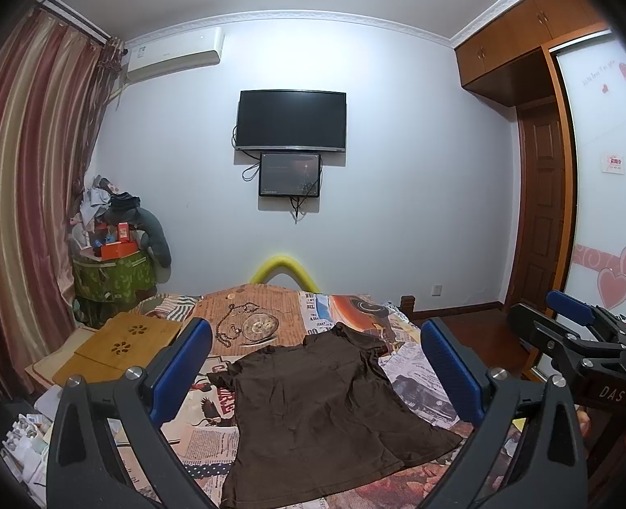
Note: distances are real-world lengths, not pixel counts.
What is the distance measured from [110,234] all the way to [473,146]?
288.7cm

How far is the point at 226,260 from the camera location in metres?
1.71

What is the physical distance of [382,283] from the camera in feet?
6.09

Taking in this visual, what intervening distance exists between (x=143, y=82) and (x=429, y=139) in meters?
2.39

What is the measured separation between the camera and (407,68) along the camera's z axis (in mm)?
1489

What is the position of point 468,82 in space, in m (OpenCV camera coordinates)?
(1.310, -1.441, 1.424)

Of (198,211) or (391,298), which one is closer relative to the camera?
(198,211)

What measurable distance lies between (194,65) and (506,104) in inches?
110.68

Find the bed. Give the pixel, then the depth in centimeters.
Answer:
(218, 430), 35.2 centimeters

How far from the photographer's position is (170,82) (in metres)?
1.37

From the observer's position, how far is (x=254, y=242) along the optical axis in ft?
5.58

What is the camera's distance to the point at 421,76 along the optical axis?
1511 mm

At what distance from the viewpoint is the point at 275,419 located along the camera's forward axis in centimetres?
37.9

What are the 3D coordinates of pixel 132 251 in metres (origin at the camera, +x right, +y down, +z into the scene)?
(-1.205, -0.016, 1.361)

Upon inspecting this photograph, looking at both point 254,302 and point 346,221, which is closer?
point 254,302

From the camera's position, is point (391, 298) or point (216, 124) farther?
point (391, 298)

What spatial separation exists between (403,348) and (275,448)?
1.441ft

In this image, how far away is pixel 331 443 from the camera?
0.32 metres
